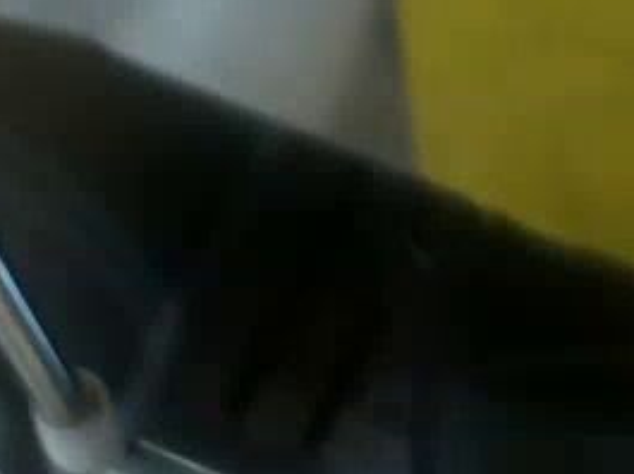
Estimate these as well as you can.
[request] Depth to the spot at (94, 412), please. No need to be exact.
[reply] The spot at (94, 412) appears at a camera distance of 0.23 m.
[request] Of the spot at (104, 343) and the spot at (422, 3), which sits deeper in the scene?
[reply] From the camera's viewpoint, the farther of the spot at (104, 343) and the spot at (422, 3) is the spot at (104, 343).
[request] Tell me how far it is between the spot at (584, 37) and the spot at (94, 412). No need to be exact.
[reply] The distance separating the spot at (584, 37) and the spot at (94, 412) is roughly 0.17 m.
